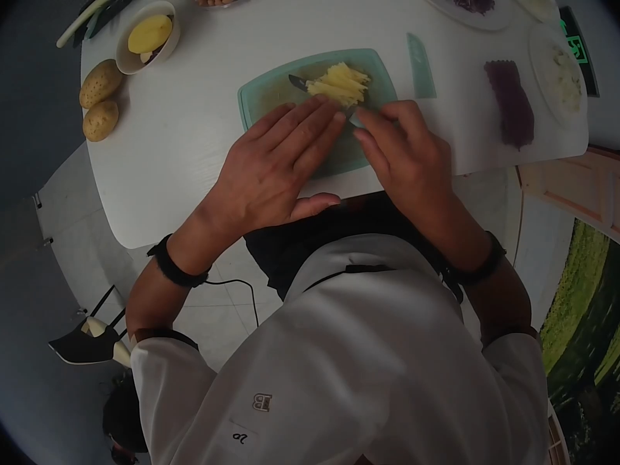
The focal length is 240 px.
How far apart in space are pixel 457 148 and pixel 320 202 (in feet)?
0.654

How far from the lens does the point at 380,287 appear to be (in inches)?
10.44

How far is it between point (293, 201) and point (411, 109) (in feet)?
0.472

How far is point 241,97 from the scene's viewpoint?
0.835 ft

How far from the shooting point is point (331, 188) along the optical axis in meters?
0.290

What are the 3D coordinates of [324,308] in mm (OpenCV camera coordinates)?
(17, 89, 272)

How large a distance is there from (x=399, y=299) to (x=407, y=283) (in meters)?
0.031

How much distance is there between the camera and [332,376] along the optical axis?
0.609 ft

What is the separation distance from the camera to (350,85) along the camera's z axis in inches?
8.81

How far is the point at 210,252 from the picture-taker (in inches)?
9.58

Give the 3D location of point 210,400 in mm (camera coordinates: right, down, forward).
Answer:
(-103, 177, 189)

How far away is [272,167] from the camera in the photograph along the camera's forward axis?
20.6cm

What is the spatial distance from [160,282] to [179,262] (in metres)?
0.040

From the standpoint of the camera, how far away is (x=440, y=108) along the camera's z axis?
0.236 metres

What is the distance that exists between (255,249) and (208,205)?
32.7cm

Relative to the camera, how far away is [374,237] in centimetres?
38.9

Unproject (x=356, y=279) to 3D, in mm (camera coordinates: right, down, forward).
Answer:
(56, 58, 284)
